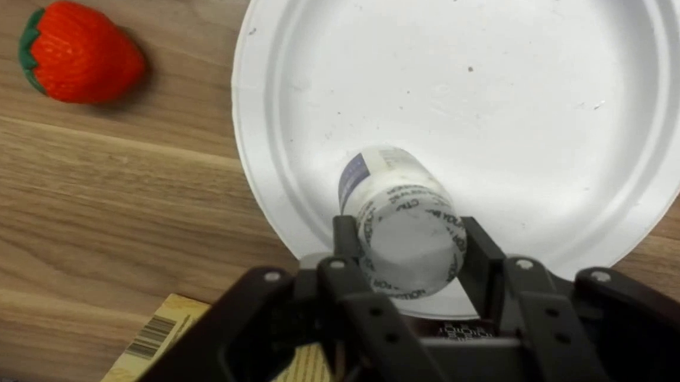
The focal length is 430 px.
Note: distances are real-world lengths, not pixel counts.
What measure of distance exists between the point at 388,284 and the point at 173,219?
14.3cm

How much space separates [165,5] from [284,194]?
11.3 centimetres

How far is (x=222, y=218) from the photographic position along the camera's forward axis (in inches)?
9.57

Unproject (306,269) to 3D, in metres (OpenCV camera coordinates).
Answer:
(-0.010, 0.024, 0.134)

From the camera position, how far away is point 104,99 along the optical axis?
208 millimetres

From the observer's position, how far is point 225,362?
87mm

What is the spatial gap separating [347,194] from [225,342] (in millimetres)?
100

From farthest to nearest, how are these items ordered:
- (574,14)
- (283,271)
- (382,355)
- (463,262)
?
(574,14) → (463,262) → (283,271) → (382,355)

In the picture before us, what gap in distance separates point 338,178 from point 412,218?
8.9 cm

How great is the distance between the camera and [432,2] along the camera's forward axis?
20.8 centimetres

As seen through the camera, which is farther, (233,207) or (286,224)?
(233,207)

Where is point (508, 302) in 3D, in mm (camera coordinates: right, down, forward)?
(44, 29, 116)

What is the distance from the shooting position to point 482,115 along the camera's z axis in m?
0.222

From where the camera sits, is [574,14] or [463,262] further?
[574,14]

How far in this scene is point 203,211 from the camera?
0.242m

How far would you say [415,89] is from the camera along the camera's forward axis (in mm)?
220

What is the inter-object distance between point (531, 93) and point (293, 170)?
0.125 meters

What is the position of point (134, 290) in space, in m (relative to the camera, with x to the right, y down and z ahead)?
(-0.123, 0.059, 0.257)

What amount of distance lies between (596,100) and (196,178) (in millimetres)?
208

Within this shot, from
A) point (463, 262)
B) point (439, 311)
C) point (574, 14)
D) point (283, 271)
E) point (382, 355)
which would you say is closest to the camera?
point (382, 355)

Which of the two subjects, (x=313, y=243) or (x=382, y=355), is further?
(x=313, y=243)

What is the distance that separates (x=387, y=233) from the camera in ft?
0.492

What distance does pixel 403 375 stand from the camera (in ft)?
0.251
